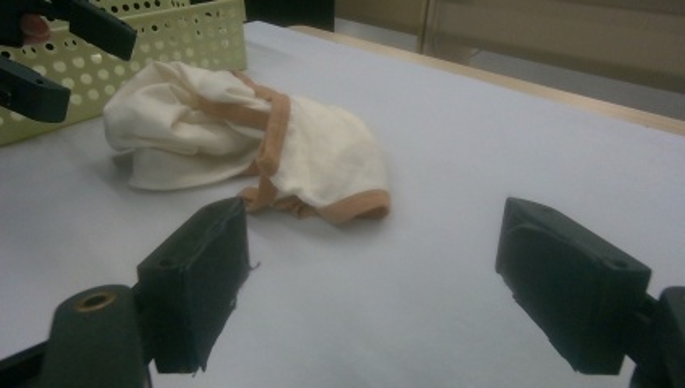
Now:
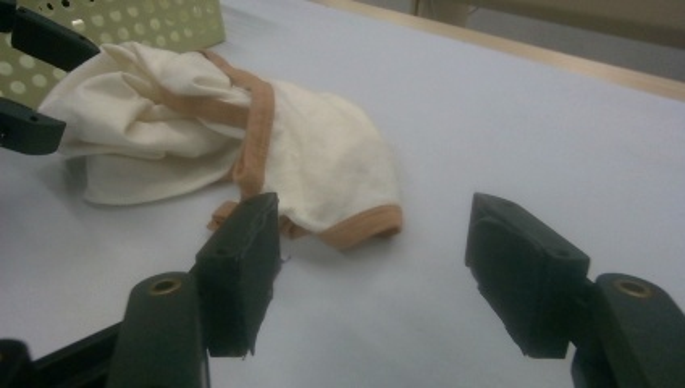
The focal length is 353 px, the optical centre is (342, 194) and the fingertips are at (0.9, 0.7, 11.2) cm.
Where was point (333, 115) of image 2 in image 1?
[337, 121]
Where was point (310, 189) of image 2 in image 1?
[316, 174]
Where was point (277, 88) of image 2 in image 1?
[292, 98]
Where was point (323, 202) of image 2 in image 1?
[326, 185]
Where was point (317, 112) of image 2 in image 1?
[324, 117]
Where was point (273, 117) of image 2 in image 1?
[288, 118]
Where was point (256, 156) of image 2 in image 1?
[274, 144]
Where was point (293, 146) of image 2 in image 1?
[303, 141]
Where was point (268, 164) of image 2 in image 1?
[282, 154]
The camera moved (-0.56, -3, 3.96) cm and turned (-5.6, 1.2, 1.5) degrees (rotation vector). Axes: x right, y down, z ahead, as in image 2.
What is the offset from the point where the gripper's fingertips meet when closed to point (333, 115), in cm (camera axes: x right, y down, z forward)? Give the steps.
Match in image 1: (337, 121)
Lens distortion: small
Without the rotation = (337, 121) rotated by (5.6, -1.2, -1.5) degrees = (327, 84)
Disparity in y = 84 - 115 = -31 px
Pixels from centre = 84 - 194 = -110 px
Depth = (focal length × move down - pixels from centre × move ahead) / disparity = (353 × (-3) - (-110) × 3.96) / (-31) = (-1059 - (-435.6)) / (-31) = -623.4 / (-31) = 20.1 cm
Right of the camera = (x - centre x) × depth / focal length = (333 - 342) × 20.1 / 353 = -0.5 cm
Down from the camera = (y - centre y) × depth / focal length = (115 - 194) × 20.1 / 353 = -4.5 cm
From the fingertips = (right, down, depth) - fingertips = (-0.5, -4.5, 20.1) - (0.9, 0.7, 11.2) = (-1.4, -5.2, 8.9) cm
Would the fingertips close on that exact spot? no
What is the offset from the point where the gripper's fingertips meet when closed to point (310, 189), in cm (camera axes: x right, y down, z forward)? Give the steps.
Match in image 1: (316, 174)
Lens distortion: small
Without the rotation = (316, 174) rotated by (5.6, -1.2, -1.5) degrees = (307, 140)
Disparity in y = 140 - 189 = -49 px
Pixels from centre = 140 - 194 = -54 px
Depth = (focal length × move down - pixels from centre × move ahead) / disparity = (353 × (-3) - (-54) × 3.96) / (-49) = (-1059 - (-213.84)) / (-49) = -845.16 / (-49) = 17.2 cm
Right of the camera = (x - centre x) × depth / focal length = (310 - 342) × 17.2 / 353 = -1.6 cm
Down from the camera = (y - centre y) × depth / focal length = (189 - 194) × 17.2 / 353 = -0.2 cm
From the fingertips = (right, down, depth) - fingertips = (-1.6, -0.2, 17.2) - (0.9, 0.7, 11.2) = (-2.5, -0.9, 6.0) cm
Would the fingertips close on that exact spot? no
